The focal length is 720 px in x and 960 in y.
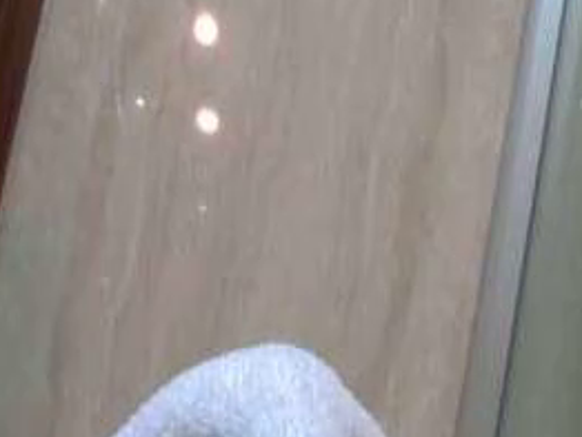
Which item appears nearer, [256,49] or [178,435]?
[178,435]

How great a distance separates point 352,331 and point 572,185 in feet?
0.825

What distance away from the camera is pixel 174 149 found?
76.7cm

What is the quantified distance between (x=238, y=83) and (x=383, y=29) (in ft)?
0.542

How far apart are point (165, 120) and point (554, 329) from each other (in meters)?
0.434

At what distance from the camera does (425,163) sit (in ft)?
2.634

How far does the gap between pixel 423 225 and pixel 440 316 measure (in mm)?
76

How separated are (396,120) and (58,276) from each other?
37.8cm

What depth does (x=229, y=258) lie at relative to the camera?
757mm

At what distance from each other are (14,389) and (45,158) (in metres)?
0.181

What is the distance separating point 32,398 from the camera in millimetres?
708

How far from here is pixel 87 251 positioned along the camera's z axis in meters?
0.738

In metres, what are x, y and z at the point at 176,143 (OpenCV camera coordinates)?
(-0.119, -0.058, 0.768)

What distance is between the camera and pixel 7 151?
0.728 meters

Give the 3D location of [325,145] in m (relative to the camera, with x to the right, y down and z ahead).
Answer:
(0.037, -0.057, 0.791)

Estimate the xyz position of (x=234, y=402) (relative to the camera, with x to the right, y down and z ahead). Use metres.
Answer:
(-0.017, 0.043, 0.220)

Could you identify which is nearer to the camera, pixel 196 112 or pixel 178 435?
pixel 178 435

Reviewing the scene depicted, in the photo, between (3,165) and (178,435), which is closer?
(178,435)

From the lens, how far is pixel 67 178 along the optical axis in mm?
747

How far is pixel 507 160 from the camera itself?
0.802m

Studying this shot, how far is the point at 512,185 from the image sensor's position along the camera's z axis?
2.593 feet
